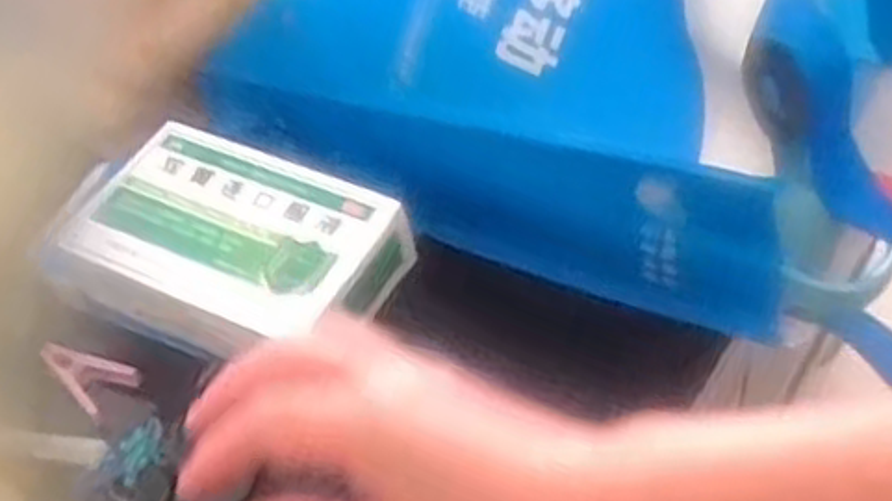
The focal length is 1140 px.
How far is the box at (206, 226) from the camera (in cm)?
52.8
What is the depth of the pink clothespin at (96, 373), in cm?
57.0
